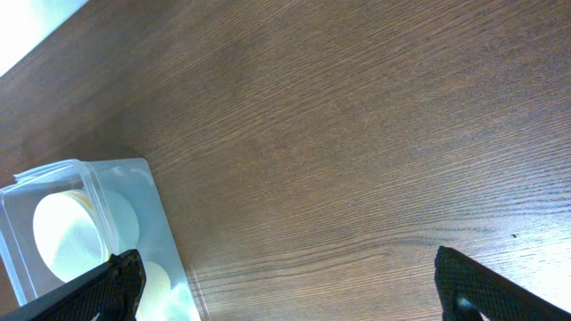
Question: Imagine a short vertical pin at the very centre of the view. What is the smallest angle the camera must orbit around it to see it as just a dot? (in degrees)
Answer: 20 degrees

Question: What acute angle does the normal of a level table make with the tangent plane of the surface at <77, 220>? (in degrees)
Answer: 81 degrees

